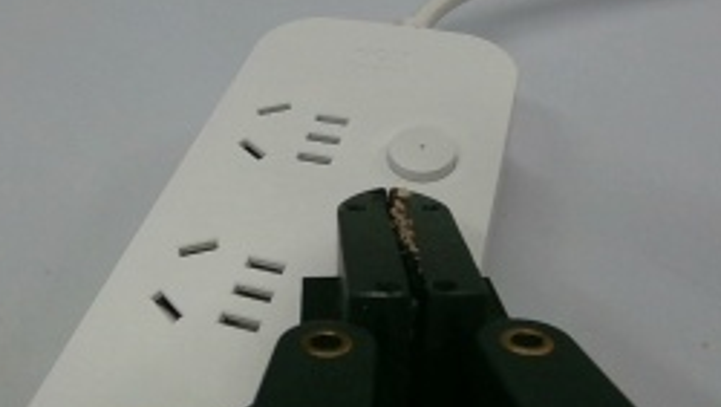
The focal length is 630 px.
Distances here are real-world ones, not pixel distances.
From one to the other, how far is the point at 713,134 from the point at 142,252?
0.156m

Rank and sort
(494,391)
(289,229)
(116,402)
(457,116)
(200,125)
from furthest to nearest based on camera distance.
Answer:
(200,125), (457,116), (289,229), (116,402), (494,391)

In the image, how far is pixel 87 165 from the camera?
0.181 m

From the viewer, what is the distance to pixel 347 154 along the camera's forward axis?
0.133 metres

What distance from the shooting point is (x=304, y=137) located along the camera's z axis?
13.7 centimetres

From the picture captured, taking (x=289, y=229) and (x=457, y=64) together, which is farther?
(x=457, y=64)

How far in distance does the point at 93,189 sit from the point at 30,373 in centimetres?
5.8

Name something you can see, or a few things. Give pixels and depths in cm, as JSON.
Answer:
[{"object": "round white button", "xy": [422, 157], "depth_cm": 13.0}]

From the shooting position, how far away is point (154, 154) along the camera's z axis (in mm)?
184

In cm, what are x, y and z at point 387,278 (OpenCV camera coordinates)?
(0.3, 1.0, 8.0)

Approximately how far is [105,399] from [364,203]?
52mm

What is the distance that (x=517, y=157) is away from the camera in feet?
0.578

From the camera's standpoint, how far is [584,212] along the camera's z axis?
16.2cm

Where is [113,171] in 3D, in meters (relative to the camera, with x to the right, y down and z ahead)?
(-0.072, -0.009, 0.179)

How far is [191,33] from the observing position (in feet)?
0.751

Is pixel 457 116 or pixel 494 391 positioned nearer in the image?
pixel 494 391

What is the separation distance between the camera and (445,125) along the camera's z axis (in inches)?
5.47
